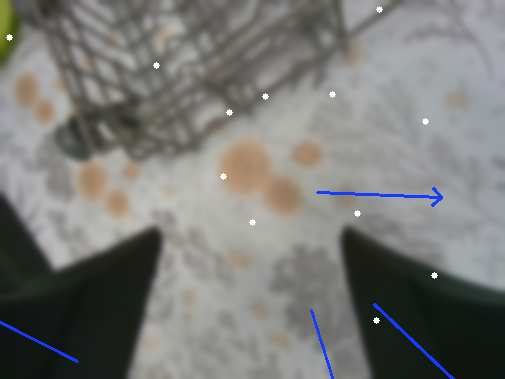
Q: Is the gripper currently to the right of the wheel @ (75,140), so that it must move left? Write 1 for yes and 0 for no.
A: 1
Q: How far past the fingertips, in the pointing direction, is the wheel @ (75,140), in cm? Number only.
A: 7
